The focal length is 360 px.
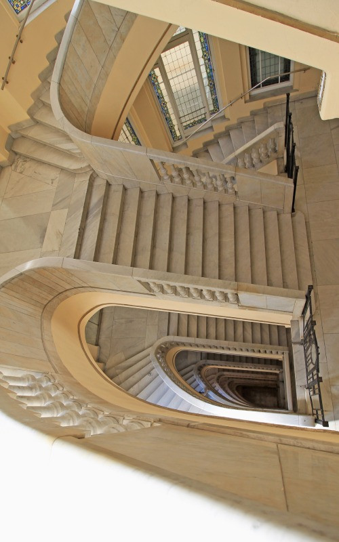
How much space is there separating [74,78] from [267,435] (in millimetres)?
4860

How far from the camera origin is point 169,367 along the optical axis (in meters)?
8.05

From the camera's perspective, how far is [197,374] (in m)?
10.2

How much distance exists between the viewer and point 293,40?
5.59 feet

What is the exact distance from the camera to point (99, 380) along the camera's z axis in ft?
14.8

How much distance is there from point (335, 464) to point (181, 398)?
6.08 m

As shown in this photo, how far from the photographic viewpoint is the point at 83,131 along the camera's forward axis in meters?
5.03

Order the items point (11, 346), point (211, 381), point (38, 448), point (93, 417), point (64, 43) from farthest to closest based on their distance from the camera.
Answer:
1. point (211, 381)
2. point (64, 43)
3. point (11, 346)
4. point (93, 417)
5. point (38, 448)

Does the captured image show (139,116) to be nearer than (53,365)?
No

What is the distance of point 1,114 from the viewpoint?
5.42 metres

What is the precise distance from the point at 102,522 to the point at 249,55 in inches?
360

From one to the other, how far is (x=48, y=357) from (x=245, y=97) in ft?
24.2

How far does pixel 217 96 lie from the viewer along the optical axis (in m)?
8.63

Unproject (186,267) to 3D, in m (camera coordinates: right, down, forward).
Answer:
(0.24, -0.04, 4.92)

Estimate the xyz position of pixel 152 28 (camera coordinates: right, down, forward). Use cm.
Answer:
(-26, -364, 536)

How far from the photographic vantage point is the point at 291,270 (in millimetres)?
5129

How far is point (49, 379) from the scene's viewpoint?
104 inches

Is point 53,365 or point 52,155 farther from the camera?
point 52,155

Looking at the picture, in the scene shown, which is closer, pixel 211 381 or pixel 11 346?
pixel 11 346

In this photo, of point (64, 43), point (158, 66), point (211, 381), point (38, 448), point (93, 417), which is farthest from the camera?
point (211, 381)

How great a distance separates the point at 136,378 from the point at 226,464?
7.31m

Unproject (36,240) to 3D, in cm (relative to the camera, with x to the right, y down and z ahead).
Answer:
(-178, -41, 479)

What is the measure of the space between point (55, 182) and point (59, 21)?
9.16ft
